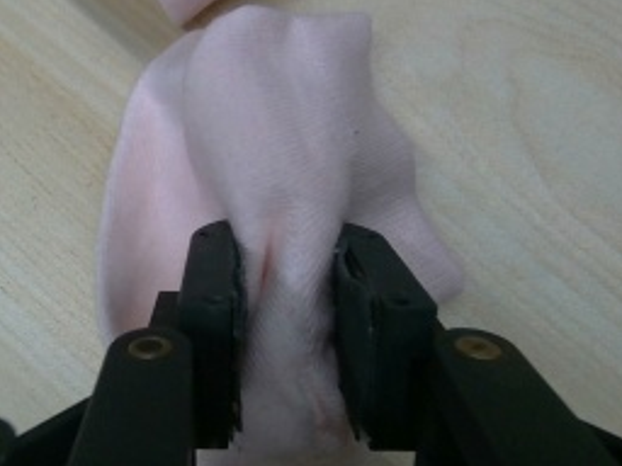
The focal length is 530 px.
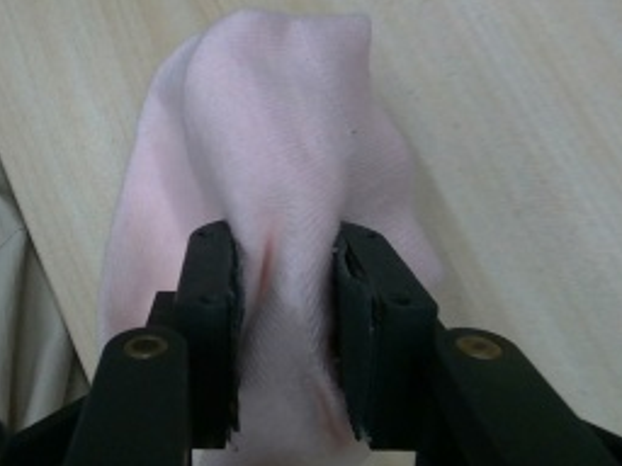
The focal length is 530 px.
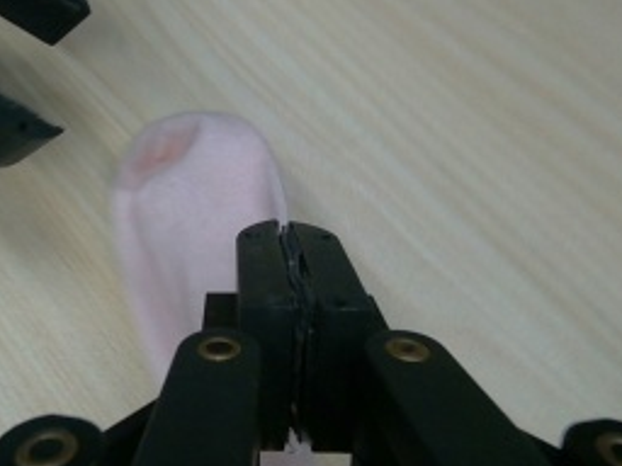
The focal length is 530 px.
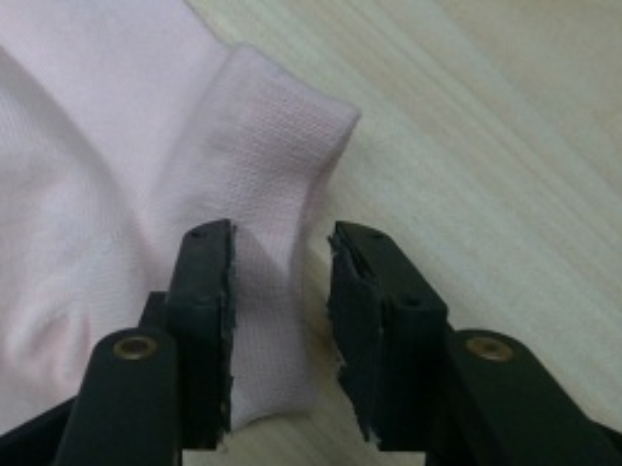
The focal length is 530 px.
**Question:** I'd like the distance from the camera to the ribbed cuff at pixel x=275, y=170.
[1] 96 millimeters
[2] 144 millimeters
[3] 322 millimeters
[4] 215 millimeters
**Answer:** [1] 96 millimeters

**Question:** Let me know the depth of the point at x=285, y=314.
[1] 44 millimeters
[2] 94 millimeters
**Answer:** [2] 94 millimeters

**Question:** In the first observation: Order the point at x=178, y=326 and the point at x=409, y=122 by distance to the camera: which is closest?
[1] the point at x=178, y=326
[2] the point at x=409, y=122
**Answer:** [1] the point at x=178, y=326

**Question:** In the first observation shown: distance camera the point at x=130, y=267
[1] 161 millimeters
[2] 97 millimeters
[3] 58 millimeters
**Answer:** [2] 97 millimeters

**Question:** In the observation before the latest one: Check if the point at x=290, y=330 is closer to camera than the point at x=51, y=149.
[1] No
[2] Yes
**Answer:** [2] Yes

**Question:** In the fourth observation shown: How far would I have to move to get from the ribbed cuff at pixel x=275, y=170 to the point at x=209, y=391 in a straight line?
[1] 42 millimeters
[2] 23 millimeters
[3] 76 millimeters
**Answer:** [1] 42 millimeters

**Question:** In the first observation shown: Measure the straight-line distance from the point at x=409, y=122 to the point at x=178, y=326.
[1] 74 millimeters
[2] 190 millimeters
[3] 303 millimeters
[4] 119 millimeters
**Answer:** [1] 74 millimeters

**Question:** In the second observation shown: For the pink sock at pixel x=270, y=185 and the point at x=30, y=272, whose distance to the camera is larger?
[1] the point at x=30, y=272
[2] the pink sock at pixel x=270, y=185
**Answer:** [1] the point at x=30, y=272

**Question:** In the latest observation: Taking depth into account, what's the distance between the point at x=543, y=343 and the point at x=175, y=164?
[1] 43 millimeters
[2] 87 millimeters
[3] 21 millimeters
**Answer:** [2] 87 millimeters

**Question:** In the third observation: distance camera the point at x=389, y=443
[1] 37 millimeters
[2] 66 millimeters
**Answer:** [2] 66 millimeters

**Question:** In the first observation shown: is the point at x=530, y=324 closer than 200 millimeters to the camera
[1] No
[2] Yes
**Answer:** [2] Yes

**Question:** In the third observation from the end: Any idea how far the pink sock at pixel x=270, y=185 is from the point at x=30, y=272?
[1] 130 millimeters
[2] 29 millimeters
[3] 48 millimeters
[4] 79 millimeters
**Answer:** [1] 130 millimeters

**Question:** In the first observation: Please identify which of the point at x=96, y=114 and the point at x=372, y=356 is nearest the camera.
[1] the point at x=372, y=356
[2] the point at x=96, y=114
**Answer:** [1] the point at x=372, y=356

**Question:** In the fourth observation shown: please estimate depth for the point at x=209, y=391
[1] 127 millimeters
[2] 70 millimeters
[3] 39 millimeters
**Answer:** [2] 70 millimeters

